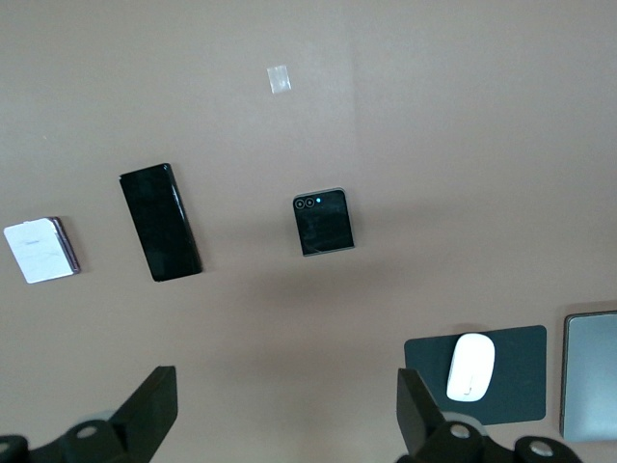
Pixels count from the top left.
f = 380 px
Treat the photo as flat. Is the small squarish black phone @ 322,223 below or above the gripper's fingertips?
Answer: Above
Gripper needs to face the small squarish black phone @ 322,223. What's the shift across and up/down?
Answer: Right by 24 mm / up by 49 mm
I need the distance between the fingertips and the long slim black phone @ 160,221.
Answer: About 406 mm
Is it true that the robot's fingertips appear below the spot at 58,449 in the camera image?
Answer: No
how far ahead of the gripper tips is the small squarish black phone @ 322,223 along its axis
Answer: About 345 mm
